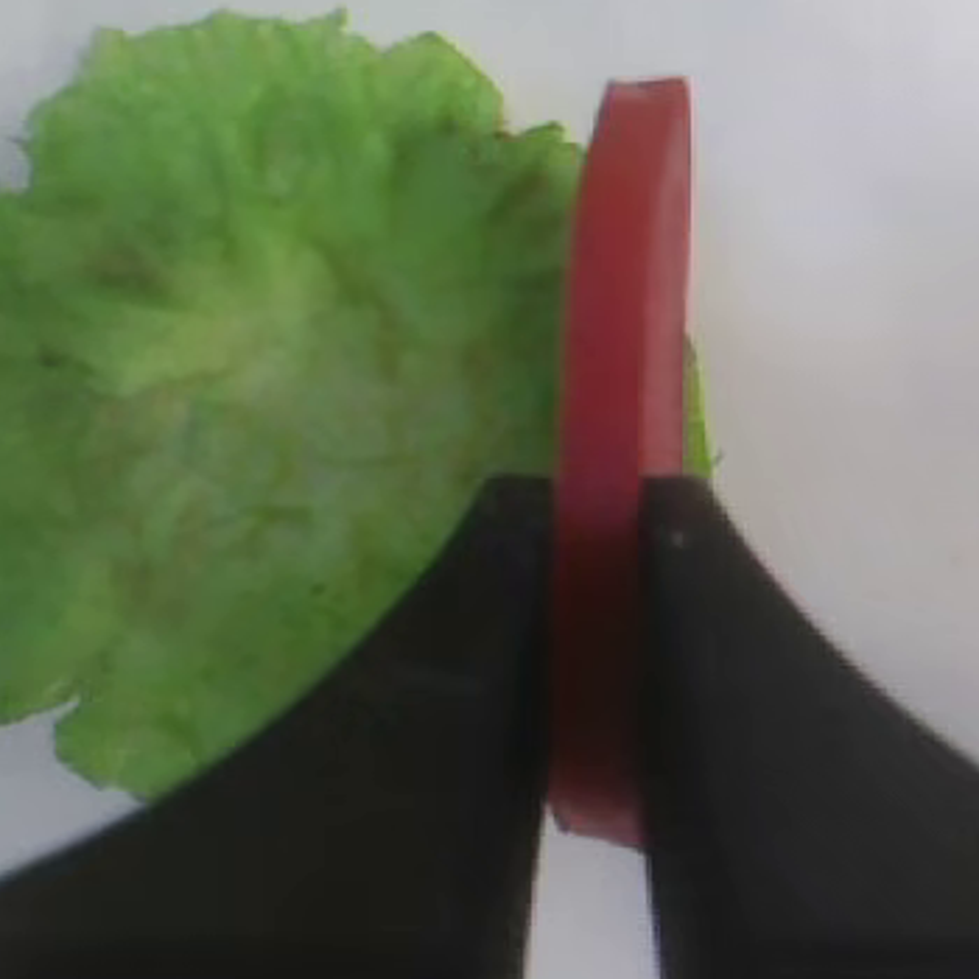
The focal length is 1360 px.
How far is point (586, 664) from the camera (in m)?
0.110
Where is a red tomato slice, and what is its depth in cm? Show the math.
Pixel: (627, 261)
Opposite edges: (599, 836), (640, 82)
Size in pixels = √((640 − 599)² + (836 − 82)²) = 755 px
True size ≈ 6.9 cm
Depth = focal length × true size ÷ size in pixels = 1360 × 6.9 ÷ 755 = 12.4 cm
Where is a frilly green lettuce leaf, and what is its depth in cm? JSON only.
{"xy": [233, 485], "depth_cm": 22.9}
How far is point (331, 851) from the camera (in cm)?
6.1
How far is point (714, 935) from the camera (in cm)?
6.5
